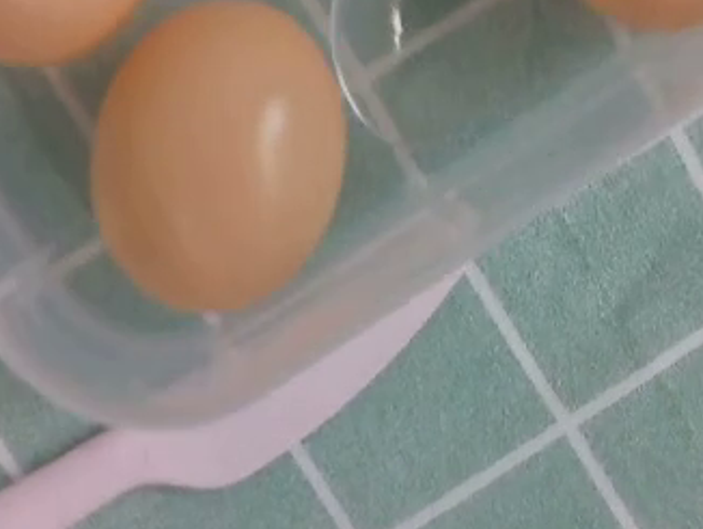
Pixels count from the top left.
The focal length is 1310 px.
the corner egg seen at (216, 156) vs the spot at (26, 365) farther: The spot at (26, 365).
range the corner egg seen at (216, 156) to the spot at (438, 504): 9.9 cm.
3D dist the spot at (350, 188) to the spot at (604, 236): 5.3 cm.
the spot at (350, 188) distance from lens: 25.0 cm.
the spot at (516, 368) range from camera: 26.5 cm.
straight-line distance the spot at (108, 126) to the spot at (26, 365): 6.8 cm.
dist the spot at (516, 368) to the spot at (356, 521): 4.5 cm.
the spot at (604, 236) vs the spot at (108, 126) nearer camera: The spot at (108, 126).
